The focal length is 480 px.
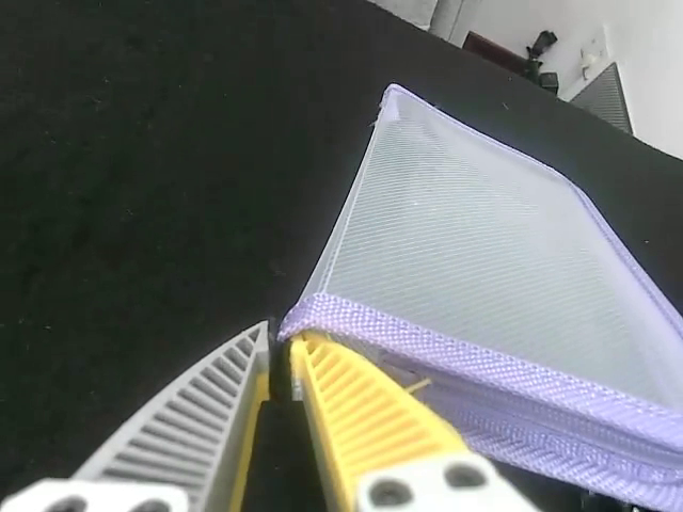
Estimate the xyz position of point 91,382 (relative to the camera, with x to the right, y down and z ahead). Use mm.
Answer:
(-87, 48, 177)

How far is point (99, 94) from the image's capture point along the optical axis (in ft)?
0.767

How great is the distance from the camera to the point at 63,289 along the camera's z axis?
0.619 ft

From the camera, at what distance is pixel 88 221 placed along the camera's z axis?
0.669ft

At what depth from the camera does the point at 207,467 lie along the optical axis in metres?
0.081

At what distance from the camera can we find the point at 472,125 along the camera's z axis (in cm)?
31.5

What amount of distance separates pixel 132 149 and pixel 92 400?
11.3 cm

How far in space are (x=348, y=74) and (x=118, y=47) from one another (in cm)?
12.9

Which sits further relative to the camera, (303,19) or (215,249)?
(303,19)

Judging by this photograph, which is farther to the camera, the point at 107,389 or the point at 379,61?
the point at 379,61

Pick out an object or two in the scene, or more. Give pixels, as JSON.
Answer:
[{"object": "pouch", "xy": [503, 256]}]

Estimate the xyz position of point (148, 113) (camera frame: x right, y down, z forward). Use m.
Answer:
(-0.088, -0.066, 0.238)

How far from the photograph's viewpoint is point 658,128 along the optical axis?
1105 mm

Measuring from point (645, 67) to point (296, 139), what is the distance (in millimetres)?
1252

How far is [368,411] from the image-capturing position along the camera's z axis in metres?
0.093

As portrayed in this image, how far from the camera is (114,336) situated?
0.187 m

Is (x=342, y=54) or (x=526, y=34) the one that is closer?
(x=342, y=54)

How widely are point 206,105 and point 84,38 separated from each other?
0.222ft
